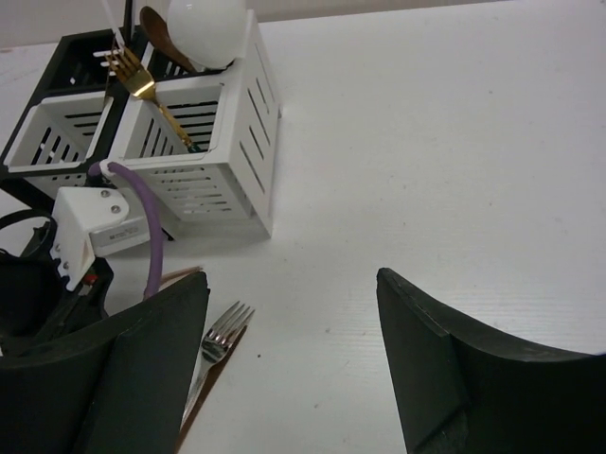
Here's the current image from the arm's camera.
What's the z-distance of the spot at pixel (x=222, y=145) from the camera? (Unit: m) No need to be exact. 0.28 m.
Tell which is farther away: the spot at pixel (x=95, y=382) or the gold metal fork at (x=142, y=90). The gold metal fork at (x=142, y=90).
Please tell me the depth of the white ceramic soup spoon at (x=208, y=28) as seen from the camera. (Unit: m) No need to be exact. 0.27 m.
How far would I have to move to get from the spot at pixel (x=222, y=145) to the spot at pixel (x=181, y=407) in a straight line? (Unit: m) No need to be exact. 0.21 m.
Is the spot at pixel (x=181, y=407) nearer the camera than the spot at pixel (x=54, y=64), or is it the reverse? The spot at pixel (x=181, y=407).
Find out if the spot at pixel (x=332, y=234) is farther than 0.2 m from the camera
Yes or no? Yes.
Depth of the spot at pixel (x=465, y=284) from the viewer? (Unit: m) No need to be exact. 0.34 m.
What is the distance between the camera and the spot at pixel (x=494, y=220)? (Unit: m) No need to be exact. 0.36 m.
